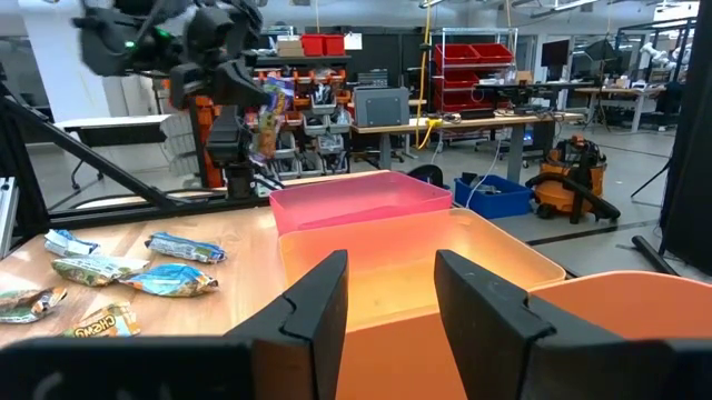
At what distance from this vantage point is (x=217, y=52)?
50.4 centimetres

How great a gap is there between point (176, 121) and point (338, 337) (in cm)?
278.6

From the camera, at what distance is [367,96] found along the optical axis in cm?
229.9

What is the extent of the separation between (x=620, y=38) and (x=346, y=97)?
500.0 centimetres

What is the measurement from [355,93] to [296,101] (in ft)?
1.230

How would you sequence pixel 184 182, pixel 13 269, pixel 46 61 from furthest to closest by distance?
pixel 46 61 → pixel 184 182 → pixel 13 269

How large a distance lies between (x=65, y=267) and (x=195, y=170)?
7.656 feet

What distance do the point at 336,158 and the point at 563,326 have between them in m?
2.328

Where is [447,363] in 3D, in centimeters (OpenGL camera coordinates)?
(5.4, -9.6, -21.4)

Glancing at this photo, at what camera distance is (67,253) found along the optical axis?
531 millimetres

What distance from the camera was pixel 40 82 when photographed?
3.983m

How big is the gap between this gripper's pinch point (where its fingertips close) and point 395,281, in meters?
0.347

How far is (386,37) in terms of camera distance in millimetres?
4368

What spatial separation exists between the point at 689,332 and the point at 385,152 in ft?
8.198

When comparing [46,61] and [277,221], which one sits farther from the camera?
[46,61]

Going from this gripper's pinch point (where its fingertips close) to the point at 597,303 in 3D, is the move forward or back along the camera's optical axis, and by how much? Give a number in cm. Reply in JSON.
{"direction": "forward", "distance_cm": 11.8}

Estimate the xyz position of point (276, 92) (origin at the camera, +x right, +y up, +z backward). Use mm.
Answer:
(-123, 166, -544)

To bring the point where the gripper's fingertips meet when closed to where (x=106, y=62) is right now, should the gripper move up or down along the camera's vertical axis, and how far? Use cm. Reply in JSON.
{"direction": "up", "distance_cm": 19.0}

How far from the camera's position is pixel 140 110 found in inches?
173.42

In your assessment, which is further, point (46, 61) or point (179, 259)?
point (46, 61)

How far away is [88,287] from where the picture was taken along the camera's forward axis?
45.8 centimetres

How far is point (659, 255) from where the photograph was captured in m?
2.082

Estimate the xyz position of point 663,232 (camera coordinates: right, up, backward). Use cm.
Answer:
(181.0, -18.1, -210.8)

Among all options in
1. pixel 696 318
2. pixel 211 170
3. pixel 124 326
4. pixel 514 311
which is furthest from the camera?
pixel 211 170

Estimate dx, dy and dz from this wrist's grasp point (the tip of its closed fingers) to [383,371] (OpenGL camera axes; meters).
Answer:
(0.004, -0.077, -0.093)

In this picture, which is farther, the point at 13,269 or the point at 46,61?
the point at 46,61

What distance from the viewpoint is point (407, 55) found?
14.662 feet
